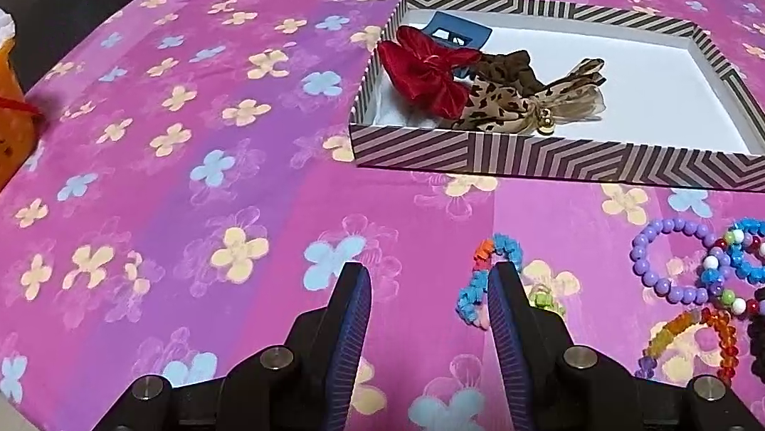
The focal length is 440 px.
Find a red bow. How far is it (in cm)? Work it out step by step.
Location: (420, 68)
Opposite edges: (380, 56), (465, 86)
Span in the image = sqrt((465 - 380)^2 + (86 - 56)^2) = 90 px
Actual span ≈ 6.0 cm
Depth = focal length * actual span / span in the image = 440 * 6.0 / 90 = 29.3 cm
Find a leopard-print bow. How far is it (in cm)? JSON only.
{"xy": [574, 97], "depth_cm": 33.6}
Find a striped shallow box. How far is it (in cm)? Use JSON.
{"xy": [393, 148], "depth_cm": 28.7}
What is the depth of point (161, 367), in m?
0.192
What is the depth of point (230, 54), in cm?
43.3
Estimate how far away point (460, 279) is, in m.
0.239
